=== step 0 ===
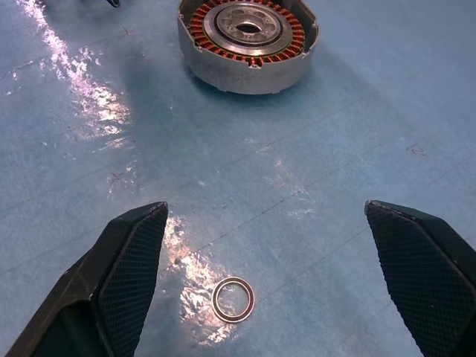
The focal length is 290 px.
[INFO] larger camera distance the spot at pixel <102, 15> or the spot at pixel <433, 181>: the spot at pixel <102, 15>
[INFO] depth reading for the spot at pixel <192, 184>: 0.174 m
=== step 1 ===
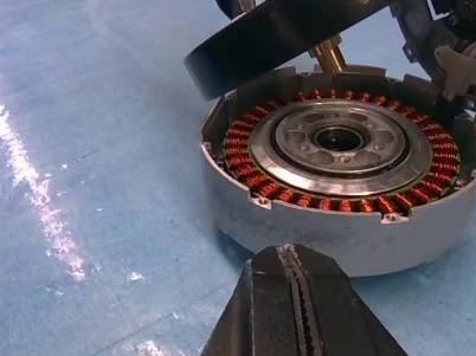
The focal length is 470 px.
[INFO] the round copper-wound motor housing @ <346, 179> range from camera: 0.146 m
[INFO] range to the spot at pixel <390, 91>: 0.190 m
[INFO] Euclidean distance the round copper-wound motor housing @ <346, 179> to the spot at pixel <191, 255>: 0.061 m
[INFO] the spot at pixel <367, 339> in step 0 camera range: 0.142 m
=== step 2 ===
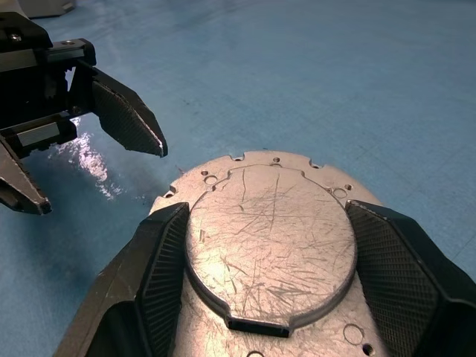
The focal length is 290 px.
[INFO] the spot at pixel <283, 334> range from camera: 0.075 m
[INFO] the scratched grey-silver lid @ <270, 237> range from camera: 0.094 m
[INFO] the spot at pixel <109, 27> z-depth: 0.467 m
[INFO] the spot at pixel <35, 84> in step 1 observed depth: 0.279 m
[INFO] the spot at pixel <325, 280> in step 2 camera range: 0.083 m
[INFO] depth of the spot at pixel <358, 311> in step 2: 0.082 m
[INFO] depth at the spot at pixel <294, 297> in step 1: 0.075 m
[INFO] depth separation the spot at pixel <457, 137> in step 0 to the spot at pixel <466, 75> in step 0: 0.037 m
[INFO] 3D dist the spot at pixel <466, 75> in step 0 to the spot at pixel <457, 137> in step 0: 0.078 m
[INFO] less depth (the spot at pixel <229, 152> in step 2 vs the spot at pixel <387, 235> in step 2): the spot at pixel <387, 235> in step 2
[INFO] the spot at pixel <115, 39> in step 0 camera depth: 0.227 m
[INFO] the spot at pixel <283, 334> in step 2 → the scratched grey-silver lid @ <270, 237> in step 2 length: 0.029 m
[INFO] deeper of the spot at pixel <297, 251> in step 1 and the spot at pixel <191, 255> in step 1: the spot at pixel <191, 255> in step 1
